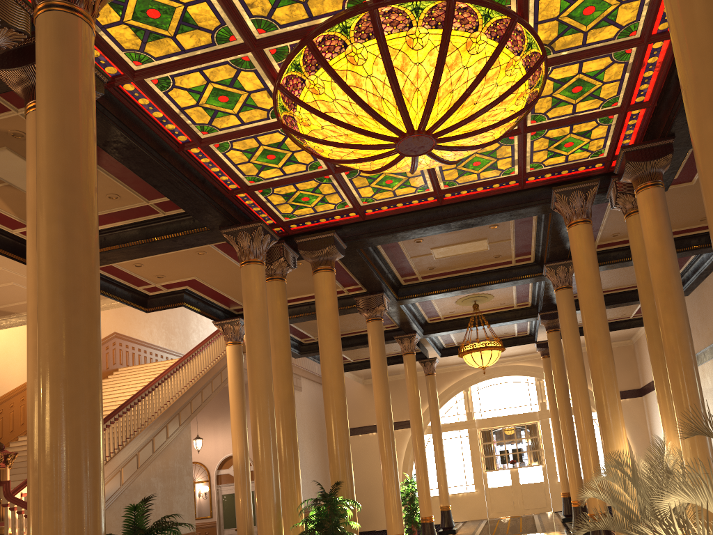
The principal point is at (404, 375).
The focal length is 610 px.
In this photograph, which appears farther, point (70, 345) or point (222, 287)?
point (222, 287)

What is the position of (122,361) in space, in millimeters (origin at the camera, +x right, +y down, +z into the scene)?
(-8747, -442, 18811)

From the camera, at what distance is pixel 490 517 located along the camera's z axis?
79.1 feet

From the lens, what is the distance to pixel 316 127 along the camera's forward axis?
21.4 ft

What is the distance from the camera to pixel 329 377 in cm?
916

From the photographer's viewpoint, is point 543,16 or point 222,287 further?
point 222,287

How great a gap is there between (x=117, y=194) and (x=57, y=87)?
14.9ft

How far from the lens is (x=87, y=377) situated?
12.0ft

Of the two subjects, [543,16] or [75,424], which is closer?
[75,424]

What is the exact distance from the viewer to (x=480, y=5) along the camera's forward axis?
5.38 m

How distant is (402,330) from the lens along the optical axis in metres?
17.2

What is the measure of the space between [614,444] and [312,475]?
16.6 m

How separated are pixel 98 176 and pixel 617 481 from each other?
787 centimetres

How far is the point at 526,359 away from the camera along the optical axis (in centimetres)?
2488

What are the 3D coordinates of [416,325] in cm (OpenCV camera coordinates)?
(29, -131, 1594)

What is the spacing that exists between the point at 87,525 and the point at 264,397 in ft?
16.4

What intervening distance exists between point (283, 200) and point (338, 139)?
2.39m

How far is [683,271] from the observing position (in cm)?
1490

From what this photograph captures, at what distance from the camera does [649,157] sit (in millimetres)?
7766

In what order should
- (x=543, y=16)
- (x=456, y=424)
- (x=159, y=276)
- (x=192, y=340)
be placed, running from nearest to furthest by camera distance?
(x=543, y=16) → (x=159, y=276) → (x=192, y=340) → (x=456, y=424)

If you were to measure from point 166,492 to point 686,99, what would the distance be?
43.1ft

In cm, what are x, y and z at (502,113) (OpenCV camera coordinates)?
(103, -285, 659)

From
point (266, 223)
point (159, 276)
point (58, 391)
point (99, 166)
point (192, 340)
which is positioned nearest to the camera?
point (58, 391)
